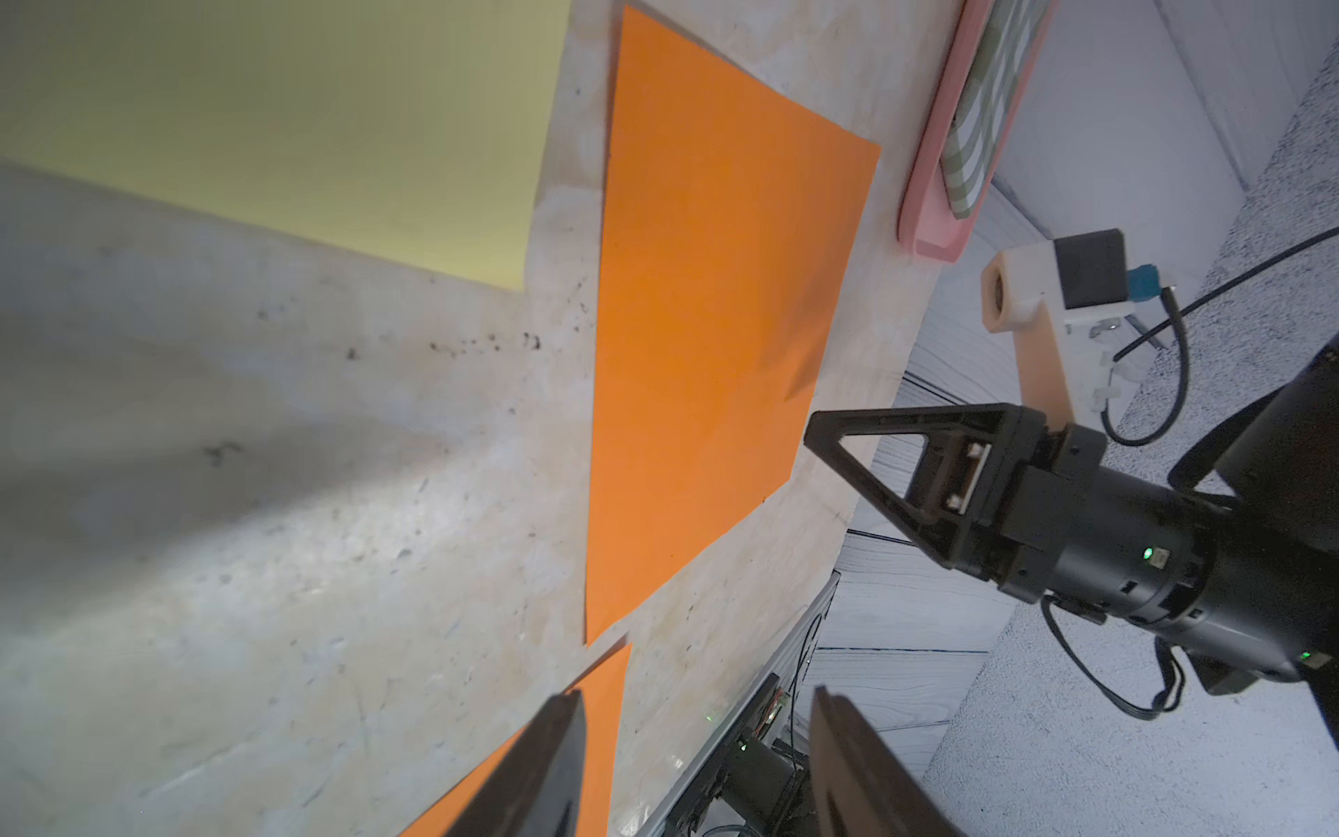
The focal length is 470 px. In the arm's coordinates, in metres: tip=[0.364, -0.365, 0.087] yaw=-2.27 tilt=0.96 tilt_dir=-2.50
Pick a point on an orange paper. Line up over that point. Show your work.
Orange paper: pixel (602, 684)
Going straight down, the gripper lands at: (479, 544)
Offset right in the picture ≈ 0.028 m
Offset up in the picture ≈ -0.115 m
Picture right, in the arm's axes = (cos(yaw), sin(yaw)) = (cos(-2.27), sin(-2.27)) = (-0.644, -0.765)
Picture up, in the arm's axes = (-sin(yaw), cos(yaw)) = (0.765, -0.644)
Move = offset right · picture right + offset up · picture up = 0.028 · (-0.644, -0.765) + (-0.115) · (0.765, -0.644) = (-0.106, 0.053) m
Goal = tip + move = (0.364, -0.365) + (-0.106, 0.053) = (0.258, -0.312) m
Distance to move = √((-0.106)² + 0.053²) = 0.119 m
Lined up to begin with (within 0.02 m)? 0.119 ≥ 0.02, so no
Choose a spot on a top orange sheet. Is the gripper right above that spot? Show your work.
Top orange sheet: pixel (736, 190)
Going straight down, the gripper lands at: (479, 544)
Offset right in the picture ≈ 0.118 m
Offset up in the picture ≈ 0.064 m
Picture right, in the arm's axes = (cos(yaw), sin(yaw)) = (cos(-2.27), sin(-2.27)) = (-0.644, -0.765)
Picture up, in the arm's axes = (-sin(yaw), cos(yaw)) = (0.765, -0.644)
Move = offset right · picture right + offset up · picture up = 0.118 · (-0.644, -0.765) + 0.064 · (0.765, -0.644) = (-0.027, -0.131) m
Goal = tip + move = (0.364, -0.365) + (-0.027, -0.131) = (0.337, -0.496) m
Distance to move = √((-0.027)² + (-0.131)²) = 0.134 m
Lined up (within 0.02 m)? 0.134 ≥ 0.02, so no
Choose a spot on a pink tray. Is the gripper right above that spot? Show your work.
Pink tray: pixel (932, 234)
Going straight down, the gripper lands at: (479, 544)
Offset right in the picture ≈ 0.390 m
Offset up in the picture ≈ -0.007 m, after correcting for the viewing angle (in raw pixels, the point is above the landing spot)
Picture right, in the arm's axes = (cos(yaw), sin(yaw)) = (cos(-2.27), sin(-2.27)) = (-0.644, -0.765)
Picture up, in the arm's axes = (-sin(yaw), cos(yaw)) = (0.765, -0.644)
Move = offset right · picture right + offset up · picture up = 0.390 · (-0.644, -0.765) + (-0.007) · (0.765, -0.644) = (-0.257, -0.294) m
Goal = tip + move = (0.364, -0.365) + (-0.257, -0.294) = (0.107, -0.659) m
Distance to move = √((-0.257)² + (-0.294)²) = 0.390 m
Lined up (within 0.02 m)? 0.390 ≥ 0.02, so no
